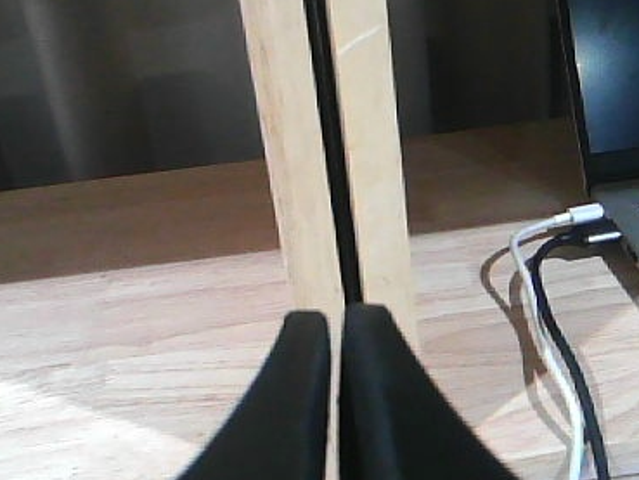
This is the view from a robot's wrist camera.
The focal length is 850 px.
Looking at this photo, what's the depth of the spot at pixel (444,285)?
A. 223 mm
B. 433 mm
B
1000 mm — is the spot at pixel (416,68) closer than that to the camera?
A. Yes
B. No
A
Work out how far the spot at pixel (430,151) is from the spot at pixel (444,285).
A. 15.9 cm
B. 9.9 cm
A
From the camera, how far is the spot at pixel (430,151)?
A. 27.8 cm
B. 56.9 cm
B
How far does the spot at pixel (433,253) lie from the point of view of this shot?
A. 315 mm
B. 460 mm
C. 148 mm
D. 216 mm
B
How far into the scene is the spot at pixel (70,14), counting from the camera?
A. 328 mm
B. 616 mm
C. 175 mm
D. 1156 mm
B
